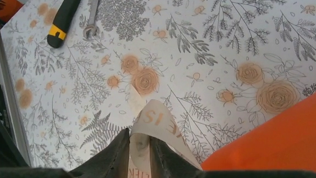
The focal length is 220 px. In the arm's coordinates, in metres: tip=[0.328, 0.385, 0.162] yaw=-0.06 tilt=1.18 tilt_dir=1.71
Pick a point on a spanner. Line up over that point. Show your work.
Spanner: pixel (94, 9)
Where the gripper would land: (189, 150)
Gap right in the image ~ -0.161 m
Gap up in the image ~ 0.263 m
Image right, in the arm's axes = (cos(yaw), sin(yaw)) = (cos(-0.06), sin(-0.06)) = (0.998, -0.060)
Image up, in the arm's axes = (-sin(yaw), cos(yaw)) = (0.060, 0.998)
Move = gap right * image right + gap up * image up = -0.161 * (0.998, -0.060) + 0.263 * (0.060, 0.998) = (-0.145, 0.272) m
Goal = tip + move = (0.328, 0.385) + (-0.145, 0.272) = (0.183, 0.657) m
Distance to move = sqrt((-0.145)**2 + 0.272**2) = 0.308 m
Lined up already (within 0.02 m)? 0.308 >= 0.02, so no
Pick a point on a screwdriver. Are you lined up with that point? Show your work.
Screwdriver: pixel (65, 13)
Where the gripper would land: (189, 150)
Gap right in the image ~ -0.220 m
Gap up in the image ~ 0.263 m
Image right, in the arm's axes = (cos(yaw), sin(yaw)) = (cos(-0.06), sin(-0.06)) = (0.998, -0.060)
Image up, in the arm's axes = (-sin(yaw), cos(yaw)) = (0.060, 0.998)
Move = gap right * image right + gap up * image up = -0.220 * (0.998, -0.060) + 0.263 * (0.060, 0.998) = (-0.204, 0.276) m
Goal = tip + move = (0.328, 0.385) + (-0.204, 0.276) = (0.124, 0.661) m
Distance to move = sqrt((-0.204)**2 + 0.276**2) = 0.343 m
Lined up (within 0.02 m)? 0.343 >= 0.02, so no
